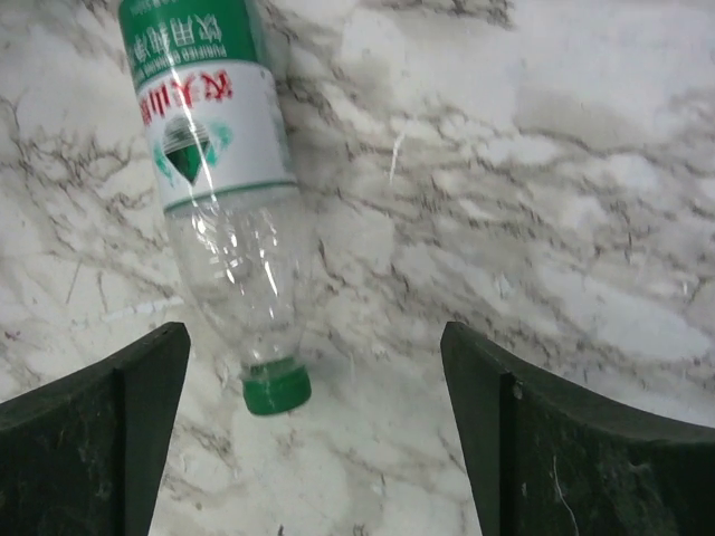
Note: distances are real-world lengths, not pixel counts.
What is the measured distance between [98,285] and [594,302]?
0.274m

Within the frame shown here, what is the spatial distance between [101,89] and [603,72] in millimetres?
268

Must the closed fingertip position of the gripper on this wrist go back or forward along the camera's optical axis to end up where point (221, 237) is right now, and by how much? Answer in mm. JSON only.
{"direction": "forward", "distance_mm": 57}

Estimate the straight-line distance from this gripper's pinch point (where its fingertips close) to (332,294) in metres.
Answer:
0.102

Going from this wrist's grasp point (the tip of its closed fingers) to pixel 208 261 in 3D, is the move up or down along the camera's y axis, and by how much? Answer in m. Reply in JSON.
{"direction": "up", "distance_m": 0.022}

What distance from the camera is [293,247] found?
0.714 ft

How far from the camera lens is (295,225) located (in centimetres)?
21.6

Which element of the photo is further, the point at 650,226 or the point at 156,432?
the point at 650,226

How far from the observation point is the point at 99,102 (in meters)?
0.281

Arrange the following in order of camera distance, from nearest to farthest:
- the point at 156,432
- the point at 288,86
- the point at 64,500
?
1. the point at 64,500
2. the point at 156,432
3. the point at 288,86

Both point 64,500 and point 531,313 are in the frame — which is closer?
point 64,500

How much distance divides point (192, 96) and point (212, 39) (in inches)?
1.02

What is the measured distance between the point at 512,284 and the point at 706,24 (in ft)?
0.424

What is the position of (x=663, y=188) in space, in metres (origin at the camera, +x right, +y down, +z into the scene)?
(0.128, -0.034, 0.208)

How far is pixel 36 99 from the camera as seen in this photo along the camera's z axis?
0.962ft

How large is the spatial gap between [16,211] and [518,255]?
1.014ft

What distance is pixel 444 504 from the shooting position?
24.2 centimetres

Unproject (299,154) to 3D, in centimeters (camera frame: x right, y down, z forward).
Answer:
(-3.0, -5.9, 25.0)

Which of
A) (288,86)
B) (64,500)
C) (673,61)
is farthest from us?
(288,86)

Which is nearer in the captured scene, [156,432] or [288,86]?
[156,432]

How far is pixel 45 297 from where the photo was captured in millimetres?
303

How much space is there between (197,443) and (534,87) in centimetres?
25.9

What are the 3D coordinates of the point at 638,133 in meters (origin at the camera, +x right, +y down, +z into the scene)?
(0.119, -0.057, 0.209)

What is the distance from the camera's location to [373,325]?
246 millimetres

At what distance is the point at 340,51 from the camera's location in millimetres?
241

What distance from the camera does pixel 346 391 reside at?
0.827 ft

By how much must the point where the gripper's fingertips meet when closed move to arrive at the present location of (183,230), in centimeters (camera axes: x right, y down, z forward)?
(-6.2, -3.6, 6.1)
